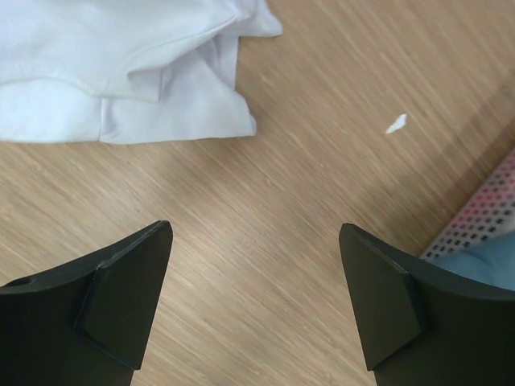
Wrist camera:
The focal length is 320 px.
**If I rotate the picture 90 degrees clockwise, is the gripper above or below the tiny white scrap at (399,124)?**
Above.

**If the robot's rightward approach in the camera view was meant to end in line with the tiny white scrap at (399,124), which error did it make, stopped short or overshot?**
Stopped short.

